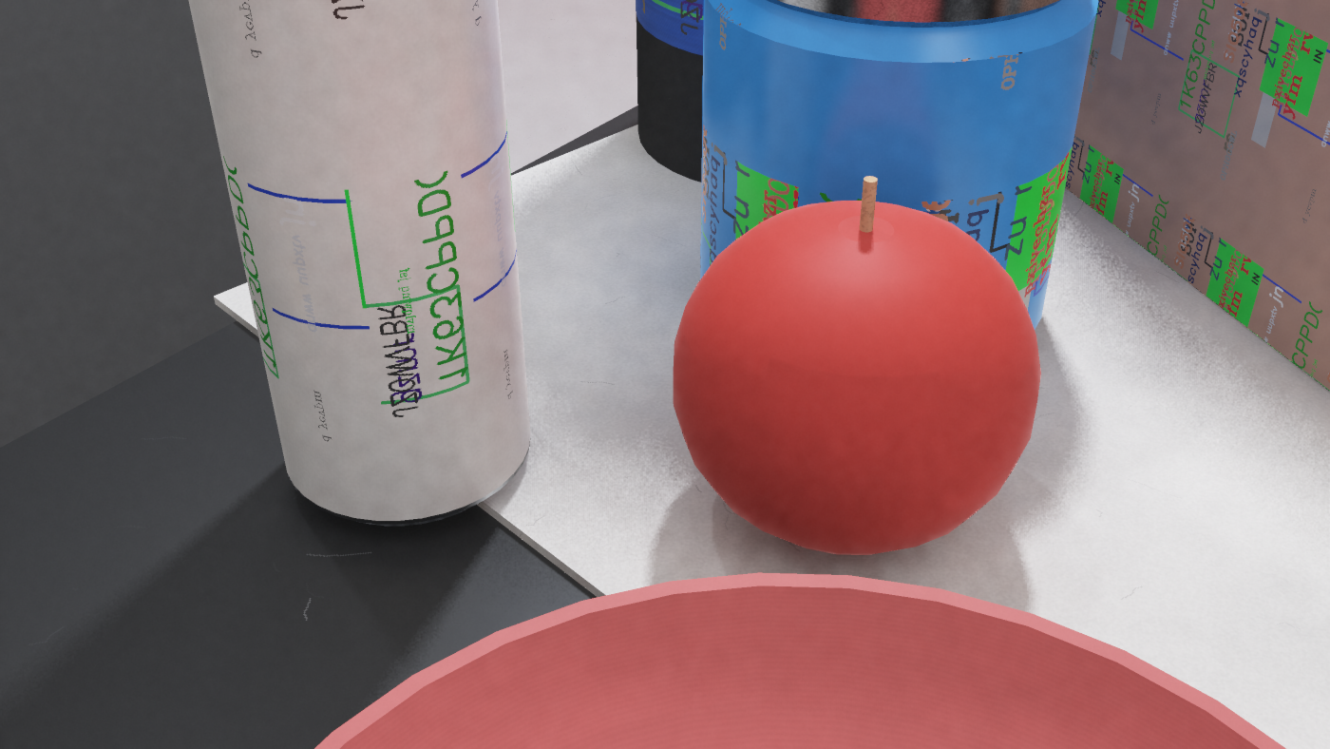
Input: Compared with the spot at pixel <1139, 283>, is the spot at pixel <844, 291> farther from the camera?
Output: nope
Input: Figure out whether the spot at pixel <321, 400> or the spot at pixel <1088, 351> is nearer the camera.
Output: the spot at pixel <321, 400>
Input: What's the camera's distance to the spot at pixel <1235, 196> in m?
Output: ~0.339 m
Input: I'd like the distance from the camera to the spot at pixel <996, 250>. I need it in m.
Output: ~0.303 m
Input: Give me the range from the camera to the spot at pixel <1038, 40>. I need it in m.
Output: ~0.279 m
Input: Tell me the distance between the spot at pixel <321, 400> and the spot at pixel <1139, 283>. I need it in m.
Output: ~0.218 m
